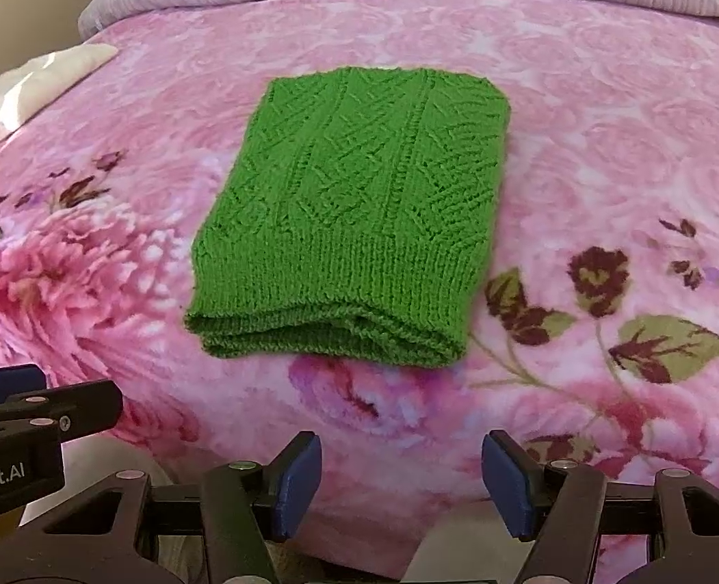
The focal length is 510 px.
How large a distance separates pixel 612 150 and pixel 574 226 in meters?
0.13

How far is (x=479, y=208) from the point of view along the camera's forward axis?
12.15 inches

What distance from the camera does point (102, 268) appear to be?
38.1cm

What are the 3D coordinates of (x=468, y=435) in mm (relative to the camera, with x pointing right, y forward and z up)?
(63, 285, -83)

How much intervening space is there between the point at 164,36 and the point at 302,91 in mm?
644

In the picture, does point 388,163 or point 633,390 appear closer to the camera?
point 633,390

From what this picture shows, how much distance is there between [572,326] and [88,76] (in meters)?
0.91

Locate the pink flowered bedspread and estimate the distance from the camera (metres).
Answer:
(672, 174), 0.381 metres

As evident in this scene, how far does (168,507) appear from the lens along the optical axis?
0.08 meters

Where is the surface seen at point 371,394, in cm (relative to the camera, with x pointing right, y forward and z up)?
(0.7, 29.3, -5.9)

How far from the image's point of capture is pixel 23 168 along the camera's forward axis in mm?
551

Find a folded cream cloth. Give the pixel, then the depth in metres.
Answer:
(15, 99), 0.663 metres

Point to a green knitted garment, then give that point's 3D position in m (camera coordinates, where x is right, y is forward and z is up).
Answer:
(357,219), at (-0.001, 0.297, 0.043)

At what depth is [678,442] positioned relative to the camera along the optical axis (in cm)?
24.1

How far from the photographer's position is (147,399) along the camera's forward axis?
1.153 feet

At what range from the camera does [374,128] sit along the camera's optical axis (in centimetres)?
36.0

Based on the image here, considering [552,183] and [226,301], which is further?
[552,183]

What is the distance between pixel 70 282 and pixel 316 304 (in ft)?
0.79

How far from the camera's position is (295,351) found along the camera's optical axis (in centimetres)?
30.0
